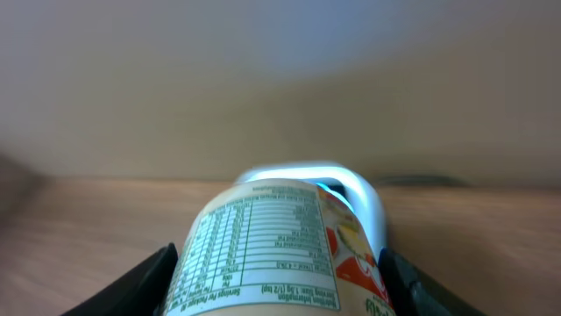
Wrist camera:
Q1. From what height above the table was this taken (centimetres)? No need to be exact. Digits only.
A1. 21

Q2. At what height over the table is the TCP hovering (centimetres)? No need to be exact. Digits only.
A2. 12

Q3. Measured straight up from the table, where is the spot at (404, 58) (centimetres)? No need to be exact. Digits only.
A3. 12

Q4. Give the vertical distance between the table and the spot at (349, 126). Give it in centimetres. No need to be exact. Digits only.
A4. 7

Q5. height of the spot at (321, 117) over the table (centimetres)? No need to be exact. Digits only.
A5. 8

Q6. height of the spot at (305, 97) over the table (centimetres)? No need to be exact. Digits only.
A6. 10

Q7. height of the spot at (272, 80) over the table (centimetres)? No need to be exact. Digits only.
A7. 12

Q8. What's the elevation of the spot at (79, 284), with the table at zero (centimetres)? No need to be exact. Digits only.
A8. 0

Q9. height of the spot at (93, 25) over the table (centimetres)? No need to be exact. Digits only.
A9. 19

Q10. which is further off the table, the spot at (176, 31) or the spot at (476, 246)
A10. spot at (176, 31)

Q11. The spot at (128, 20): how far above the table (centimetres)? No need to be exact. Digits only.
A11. 18

